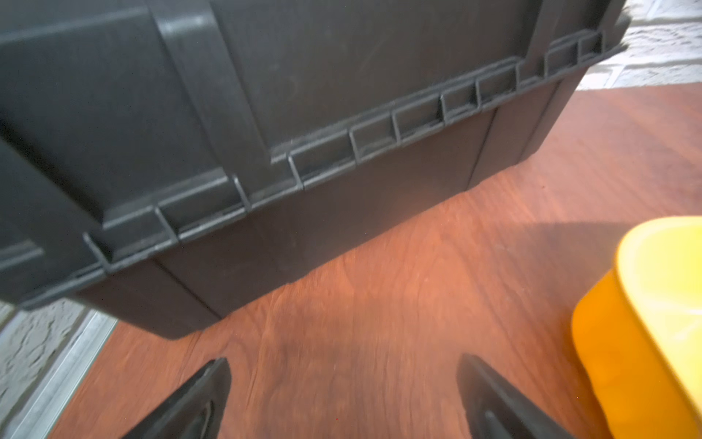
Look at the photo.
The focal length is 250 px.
Which way should the end effector shift to line up with the box seen at 626,361, left or right?
[A] left
[B] right

B

